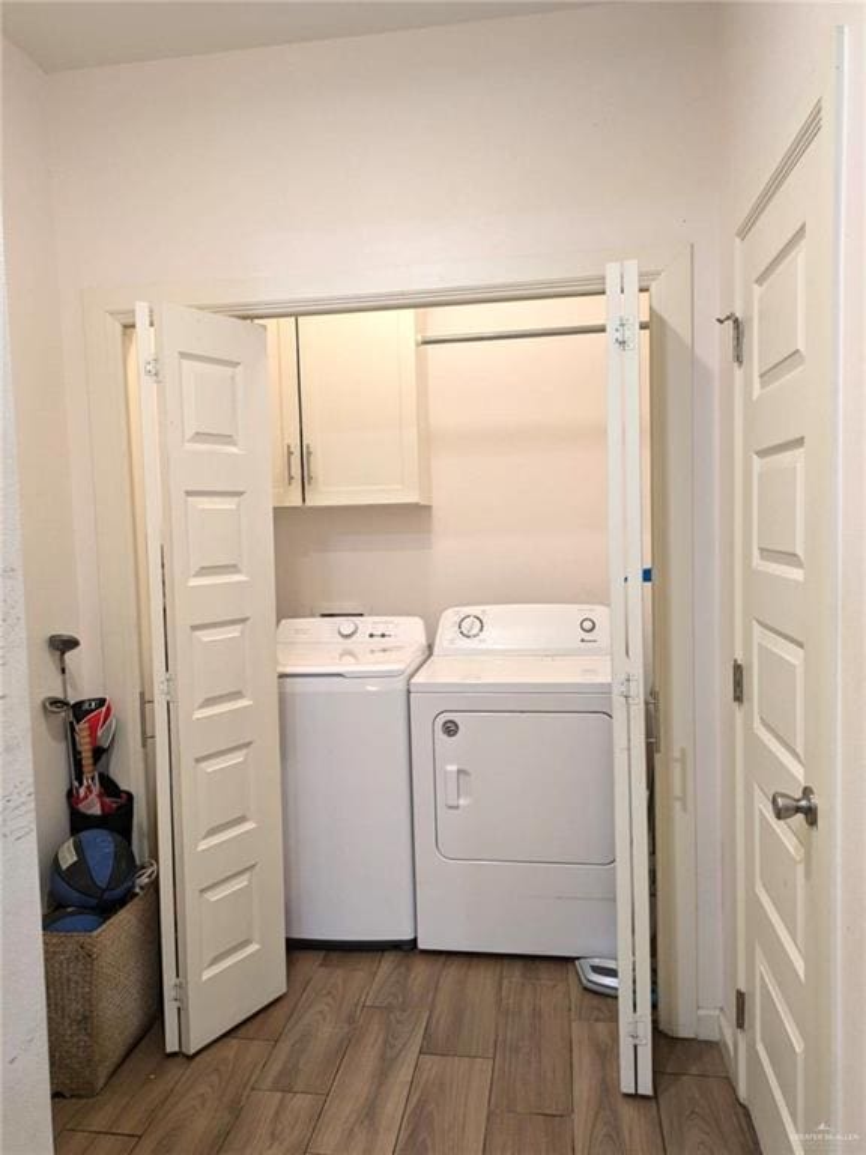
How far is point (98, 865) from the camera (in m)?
2.043
